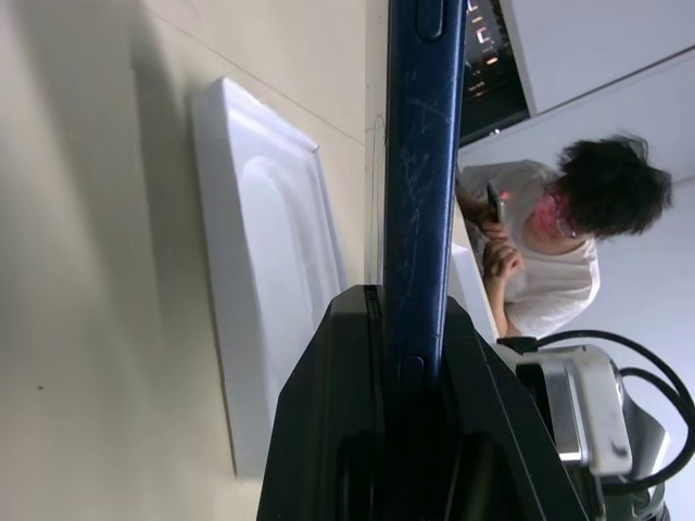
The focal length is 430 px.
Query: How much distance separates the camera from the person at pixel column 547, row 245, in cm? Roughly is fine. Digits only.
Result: 97
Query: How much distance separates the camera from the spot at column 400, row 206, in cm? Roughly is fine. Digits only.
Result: 6
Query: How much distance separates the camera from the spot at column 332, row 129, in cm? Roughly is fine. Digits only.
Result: 39
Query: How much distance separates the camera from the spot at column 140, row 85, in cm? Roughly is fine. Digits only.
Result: 20
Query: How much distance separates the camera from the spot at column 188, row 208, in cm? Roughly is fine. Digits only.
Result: 20
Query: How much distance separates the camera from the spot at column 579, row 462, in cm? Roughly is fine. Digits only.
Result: 16
